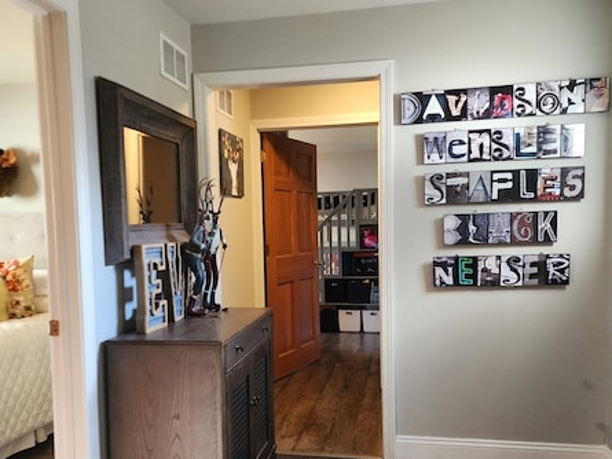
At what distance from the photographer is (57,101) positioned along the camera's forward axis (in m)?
1.80

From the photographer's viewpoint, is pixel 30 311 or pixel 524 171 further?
pixel 30 311

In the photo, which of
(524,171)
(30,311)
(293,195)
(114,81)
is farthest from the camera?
(293,195)

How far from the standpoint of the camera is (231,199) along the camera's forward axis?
11.7ft

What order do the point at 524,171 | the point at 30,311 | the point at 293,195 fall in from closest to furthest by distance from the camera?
1. the point at 524,171
2. the point at 30,311
3. the point at 293,195

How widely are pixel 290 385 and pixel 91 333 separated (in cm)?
245

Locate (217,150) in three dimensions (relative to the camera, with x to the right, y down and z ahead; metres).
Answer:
(-0.54, -0.48, 3.16)

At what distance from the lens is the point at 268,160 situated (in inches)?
169

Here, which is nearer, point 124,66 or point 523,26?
point 124,66

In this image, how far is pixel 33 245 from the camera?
12.4ft

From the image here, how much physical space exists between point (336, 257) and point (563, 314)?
13.3 feet

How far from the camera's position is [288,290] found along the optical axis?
4.41m

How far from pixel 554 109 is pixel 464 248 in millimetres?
796

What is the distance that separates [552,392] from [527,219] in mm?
906

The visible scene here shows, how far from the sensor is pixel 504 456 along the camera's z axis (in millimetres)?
2622

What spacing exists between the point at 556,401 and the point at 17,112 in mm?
4121

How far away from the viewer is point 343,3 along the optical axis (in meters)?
2.66

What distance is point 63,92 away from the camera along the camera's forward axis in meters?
1.80

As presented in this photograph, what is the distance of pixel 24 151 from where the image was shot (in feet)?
12.8

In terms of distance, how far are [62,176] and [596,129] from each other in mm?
2407

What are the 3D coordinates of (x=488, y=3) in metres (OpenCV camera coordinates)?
(0.91, -1.12, 2.64)

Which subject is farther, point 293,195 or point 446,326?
point 293,195

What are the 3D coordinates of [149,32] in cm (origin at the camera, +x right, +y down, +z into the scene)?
(-73, -91, 243)
